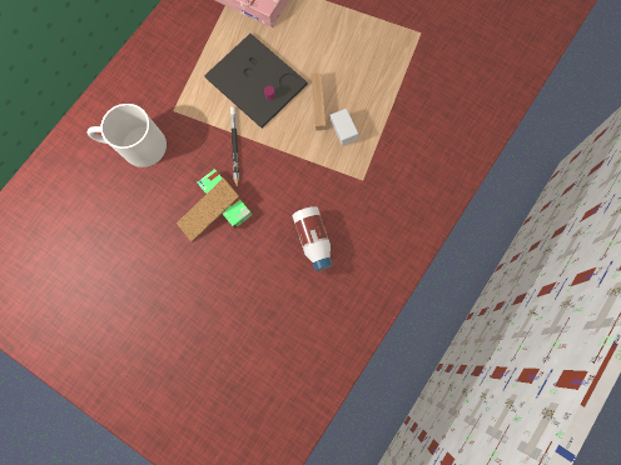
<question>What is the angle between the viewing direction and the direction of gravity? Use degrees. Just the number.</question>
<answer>12</answer>
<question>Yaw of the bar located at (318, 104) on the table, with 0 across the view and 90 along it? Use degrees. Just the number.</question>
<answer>86</answer>
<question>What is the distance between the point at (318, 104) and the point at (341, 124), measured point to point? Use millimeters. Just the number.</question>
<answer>58</answer>
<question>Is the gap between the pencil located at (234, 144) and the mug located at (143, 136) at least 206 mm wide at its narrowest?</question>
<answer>No.</answer>
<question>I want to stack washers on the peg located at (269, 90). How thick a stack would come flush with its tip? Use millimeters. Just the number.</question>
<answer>22</answer>
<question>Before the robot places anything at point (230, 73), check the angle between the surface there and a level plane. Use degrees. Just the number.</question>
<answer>0</answer>
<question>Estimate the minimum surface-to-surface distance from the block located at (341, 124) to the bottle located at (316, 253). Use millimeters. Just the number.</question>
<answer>125</answer>
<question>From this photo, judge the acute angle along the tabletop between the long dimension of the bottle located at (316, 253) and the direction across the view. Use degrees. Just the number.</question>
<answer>72</answer>
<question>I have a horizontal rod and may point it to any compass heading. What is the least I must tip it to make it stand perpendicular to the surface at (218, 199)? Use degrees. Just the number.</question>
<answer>72</answer>
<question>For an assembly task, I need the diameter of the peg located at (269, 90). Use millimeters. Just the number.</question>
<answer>18</answer>
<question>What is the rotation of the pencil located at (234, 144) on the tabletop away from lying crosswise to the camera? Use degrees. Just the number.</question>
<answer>85</answer>
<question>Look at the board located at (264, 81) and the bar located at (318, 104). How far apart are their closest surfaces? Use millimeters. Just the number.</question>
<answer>8</answer>
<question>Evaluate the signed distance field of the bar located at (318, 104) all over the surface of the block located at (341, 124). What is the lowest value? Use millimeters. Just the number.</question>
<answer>9</answer>
